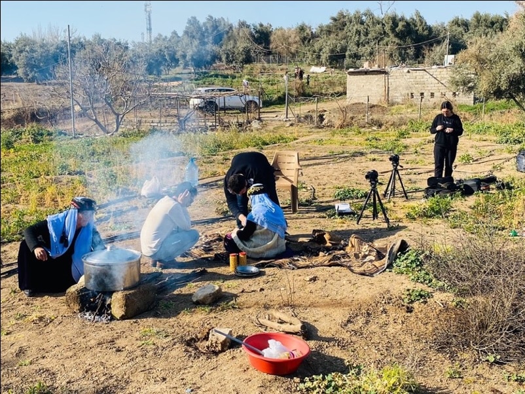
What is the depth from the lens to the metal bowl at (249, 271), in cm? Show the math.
Opposite edges: (234, 272), (260, 271)
True size parallel to the image plane ~ 27.3 cm
Apparent size = sqrt((260 - 234)**2 + (272 - 271)**2) = 26 px
Focal length ~ 520 px
Distance = focal length * true size / apparent size = 520 * 27.3 / 26 = 546.0 cm
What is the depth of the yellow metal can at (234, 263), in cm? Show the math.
Opposite edges: (233, 253), (234, 272)
True size parallel to the image plane ~ 20.7 cm
Apparent size = sqrt((234 - 233)**2 + (272 - 253)**2) = 19 px
Distance = focal length * true size / apparent size = 520 * 20.7 / 19 = 566.5 cm
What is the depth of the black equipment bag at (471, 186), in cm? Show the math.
Opposite edges: (463, 186), (481, 186)
True size parallel to the image plane ~ 29.7 cm
Apparent size = 481 - 463 = 18 px
Distance = focal length * true size / apparent size = 520 * 29.7 / 18 = 858.0 cm
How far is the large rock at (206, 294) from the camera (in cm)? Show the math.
Opposite edges: (192, 301), (221, 289)
True size parallel to the image plane ~ 29.2 cm
Apparent size = sqrt((221 - 192)**2 + (301 - 289)**2) = 31 px
Distance = focal length * true size / apparent size = 520 * 29.2 / 31 = 489.8 cm
